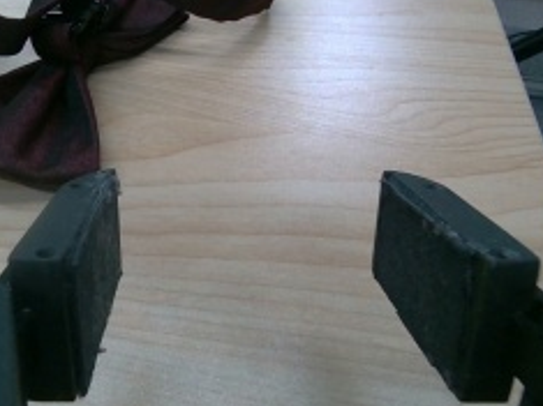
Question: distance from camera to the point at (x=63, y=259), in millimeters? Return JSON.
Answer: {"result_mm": 65}

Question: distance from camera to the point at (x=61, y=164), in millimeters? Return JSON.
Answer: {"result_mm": 154}

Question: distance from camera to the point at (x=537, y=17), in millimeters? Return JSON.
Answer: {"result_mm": 973}

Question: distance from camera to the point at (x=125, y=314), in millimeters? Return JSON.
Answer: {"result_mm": 128}

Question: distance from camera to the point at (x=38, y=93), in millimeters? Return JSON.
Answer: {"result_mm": 164}

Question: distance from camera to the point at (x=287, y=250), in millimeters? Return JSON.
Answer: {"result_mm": 146}

